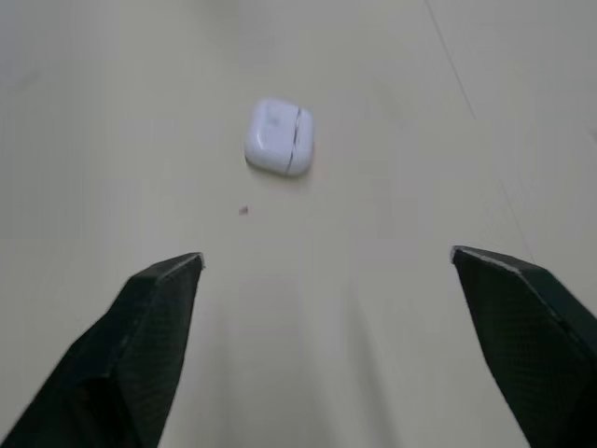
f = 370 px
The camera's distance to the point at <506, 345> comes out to 0.08 m.
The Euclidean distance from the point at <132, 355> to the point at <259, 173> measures 0.19 m.
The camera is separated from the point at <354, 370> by 0.20 m.
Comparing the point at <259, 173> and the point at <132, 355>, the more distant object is the point at <259, 173>.
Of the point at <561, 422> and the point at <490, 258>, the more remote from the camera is the point at <490, 258>.
